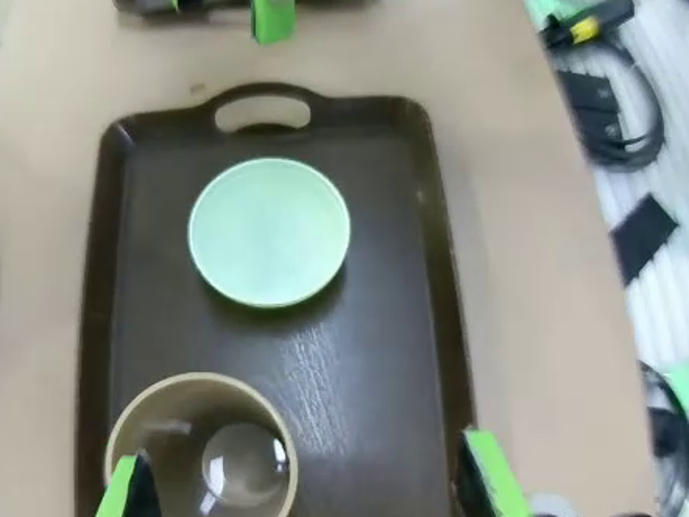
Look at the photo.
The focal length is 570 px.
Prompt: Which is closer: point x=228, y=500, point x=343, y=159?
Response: Looks like point x=228, y=500.

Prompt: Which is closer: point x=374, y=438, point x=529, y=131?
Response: Looks like point x=374, y=438.

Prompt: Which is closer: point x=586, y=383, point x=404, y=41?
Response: Looks like point x=586, y=383.

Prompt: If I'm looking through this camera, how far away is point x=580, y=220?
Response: About 47.4 centimeters from the camera.

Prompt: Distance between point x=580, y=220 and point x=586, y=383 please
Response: roughly 14.4 centimeters

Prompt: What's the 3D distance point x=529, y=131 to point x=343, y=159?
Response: Around 18.0 centimeters, point to point.

